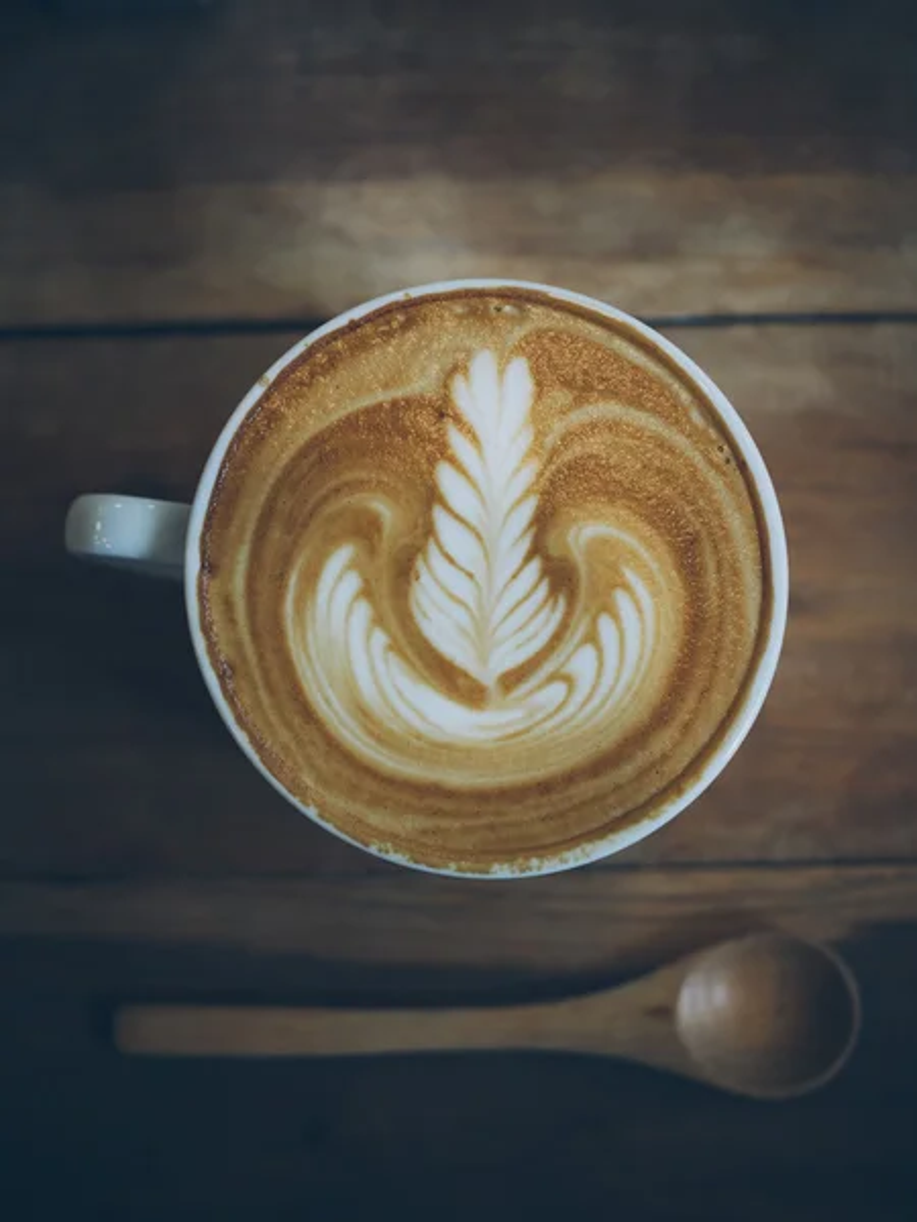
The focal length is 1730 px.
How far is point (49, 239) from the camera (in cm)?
34.3
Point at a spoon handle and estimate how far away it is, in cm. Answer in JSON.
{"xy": [327, 1031], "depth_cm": 33.6}
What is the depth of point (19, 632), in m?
0.343
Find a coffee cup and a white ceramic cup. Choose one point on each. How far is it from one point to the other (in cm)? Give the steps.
Coffee cup: pixel (475, 579), depth: about 29.6 cm
White ceramic cup: pixel (182, 561), depth: about 29.9 cm
Difference in the image plane: about 5.1 cm
Depth difference = 29.9 - 29.6 = 0.3 cm
Distance = sqrt(difference in the image plane^2 + depth difference^2) = sqrt(5.1^2 + 0.3^2) = 5.1 cm
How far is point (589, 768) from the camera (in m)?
0.293
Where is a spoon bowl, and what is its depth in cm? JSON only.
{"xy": [769, 1015], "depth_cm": 34.0}
